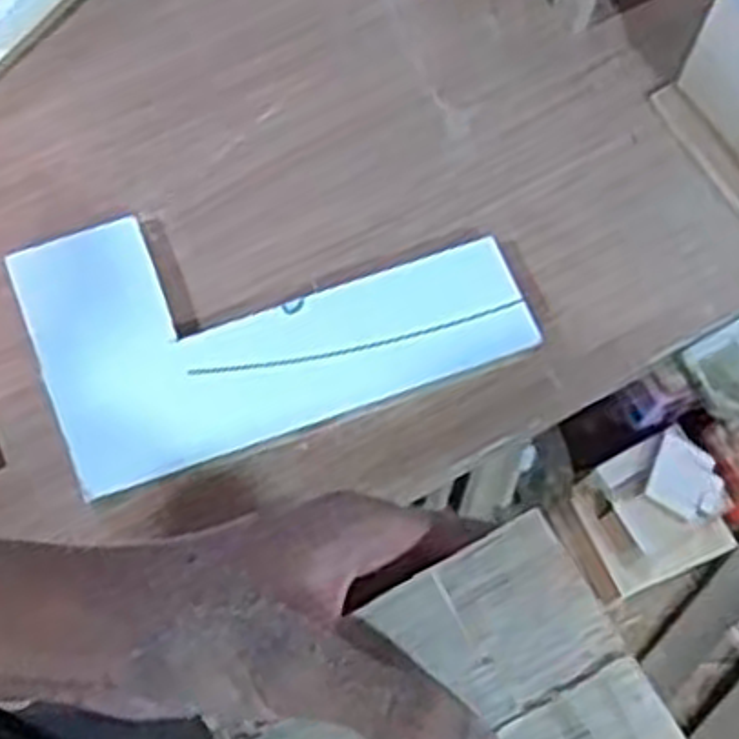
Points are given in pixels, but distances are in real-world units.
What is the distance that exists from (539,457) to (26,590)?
3.684 feet

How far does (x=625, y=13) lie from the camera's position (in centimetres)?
84.2

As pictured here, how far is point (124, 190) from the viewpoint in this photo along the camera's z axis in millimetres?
780

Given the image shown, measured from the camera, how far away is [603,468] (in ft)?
4.462

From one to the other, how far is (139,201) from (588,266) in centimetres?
29.2

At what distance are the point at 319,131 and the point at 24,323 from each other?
0.766ft

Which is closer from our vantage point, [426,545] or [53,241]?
[426,545]

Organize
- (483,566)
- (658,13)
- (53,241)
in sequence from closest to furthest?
(483,566) → (53,241) → (658,13)

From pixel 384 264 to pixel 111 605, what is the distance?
17.87 inches

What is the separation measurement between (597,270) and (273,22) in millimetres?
284

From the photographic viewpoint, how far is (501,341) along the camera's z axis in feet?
2.404

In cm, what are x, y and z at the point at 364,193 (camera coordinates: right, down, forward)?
(-0.3, -11.5, 78.8)

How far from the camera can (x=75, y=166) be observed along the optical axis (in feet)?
2.579

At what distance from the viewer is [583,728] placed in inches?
13.24

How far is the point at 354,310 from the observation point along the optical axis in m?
0.742

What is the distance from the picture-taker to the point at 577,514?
1.370 meters

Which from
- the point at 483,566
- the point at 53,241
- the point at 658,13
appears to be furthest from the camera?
the point at 658,13

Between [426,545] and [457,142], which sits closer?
[426,545]

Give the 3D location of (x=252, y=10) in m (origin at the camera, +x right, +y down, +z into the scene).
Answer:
(-0.083, -0.254, 0.838)

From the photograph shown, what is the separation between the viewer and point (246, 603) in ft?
1.092

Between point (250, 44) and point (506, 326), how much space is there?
0.902 feet

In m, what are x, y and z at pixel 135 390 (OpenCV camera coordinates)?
(-0.139, 0.012, 0.717)

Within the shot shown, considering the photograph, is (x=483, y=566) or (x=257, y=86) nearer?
(x=483, y=566)
